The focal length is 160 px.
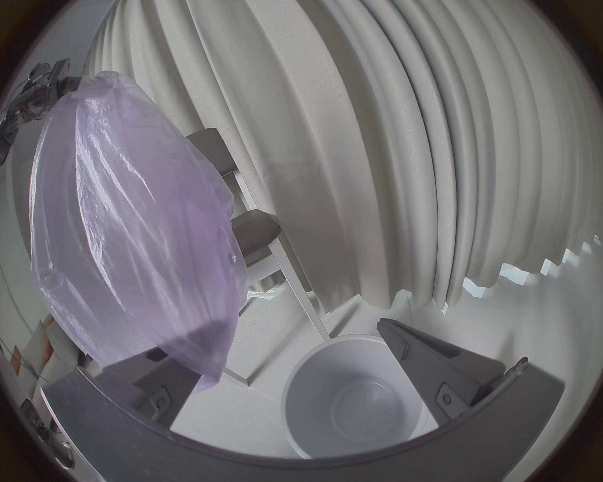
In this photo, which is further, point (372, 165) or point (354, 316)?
point (354, 316)

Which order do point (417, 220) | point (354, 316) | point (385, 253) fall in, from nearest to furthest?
point (417, 220) < point (385, 253) < point (354, 316)

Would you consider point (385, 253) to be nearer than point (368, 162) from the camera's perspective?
No

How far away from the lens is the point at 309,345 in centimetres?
50.8

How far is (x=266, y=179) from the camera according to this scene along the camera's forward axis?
36.2cm

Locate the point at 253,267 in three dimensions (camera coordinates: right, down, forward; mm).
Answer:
(-95, 52, 315)

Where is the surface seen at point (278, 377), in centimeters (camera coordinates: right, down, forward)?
(-7.3, 44.1, 43.2)

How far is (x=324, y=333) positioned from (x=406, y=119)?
56.6cm

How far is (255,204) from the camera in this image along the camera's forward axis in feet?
1.83

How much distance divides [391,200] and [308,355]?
15.30 inches

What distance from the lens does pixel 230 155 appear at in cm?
51.4

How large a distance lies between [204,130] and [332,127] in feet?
1.60

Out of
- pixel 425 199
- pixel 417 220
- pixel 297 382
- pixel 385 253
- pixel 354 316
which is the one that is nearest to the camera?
pixel 297 382

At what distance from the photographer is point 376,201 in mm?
311

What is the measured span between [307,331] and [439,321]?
45.3cm

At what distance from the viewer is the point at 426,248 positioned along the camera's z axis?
1.078 ft

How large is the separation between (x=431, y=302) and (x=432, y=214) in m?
0.35

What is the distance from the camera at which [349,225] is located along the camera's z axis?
1.391 feet

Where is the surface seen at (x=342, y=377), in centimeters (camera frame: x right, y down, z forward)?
(10.1, 33.2, 31.7)

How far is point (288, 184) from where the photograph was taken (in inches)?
14.96

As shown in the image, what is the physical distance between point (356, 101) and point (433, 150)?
0.17 m

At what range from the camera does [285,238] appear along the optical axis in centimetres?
44.7

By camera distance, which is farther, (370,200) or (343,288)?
(343,288)
